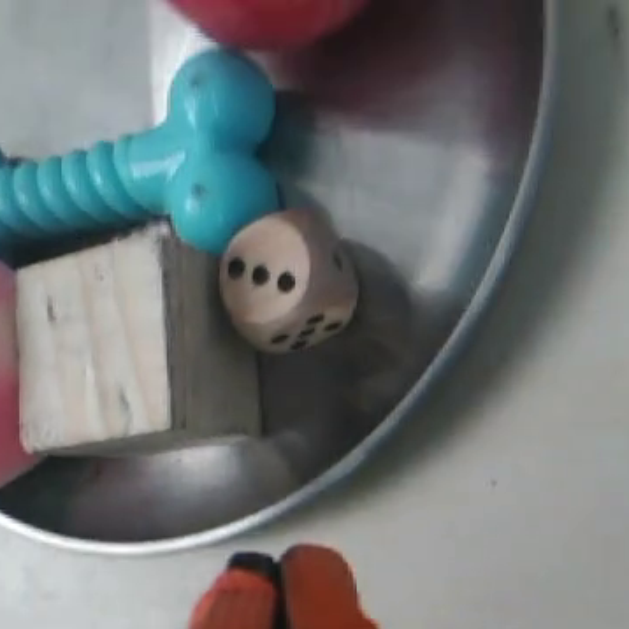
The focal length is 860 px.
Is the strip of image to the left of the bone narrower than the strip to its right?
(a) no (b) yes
b
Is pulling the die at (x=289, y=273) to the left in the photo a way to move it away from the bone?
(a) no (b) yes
a
